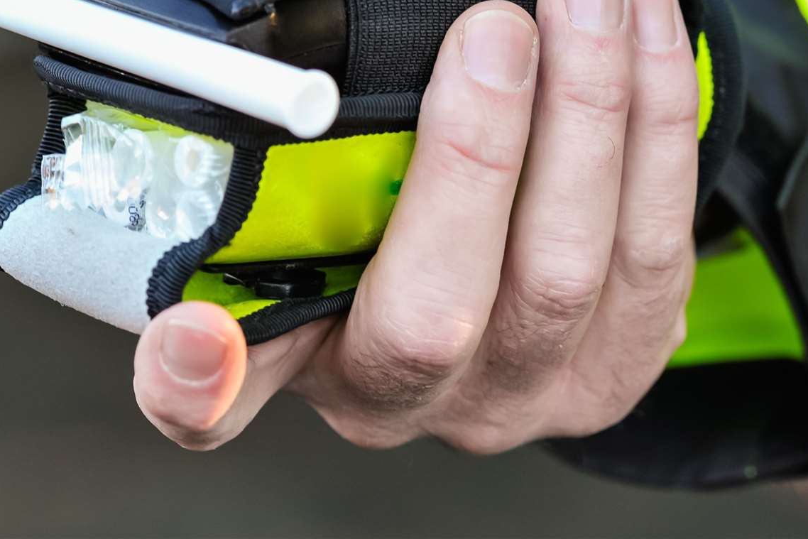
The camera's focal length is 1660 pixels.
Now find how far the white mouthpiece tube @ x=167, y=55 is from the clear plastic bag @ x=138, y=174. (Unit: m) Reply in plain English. Straight-line distance, the clear plastic bag @ x=138, y=174 to the white mouthpiece tube @ x=167, y=55: 0.037 m.
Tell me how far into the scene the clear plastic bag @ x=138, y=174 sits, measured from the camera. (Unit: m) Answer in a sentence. The distance from the camera to the clear plastic bag @ x=138, y=174 is 0.316 m.
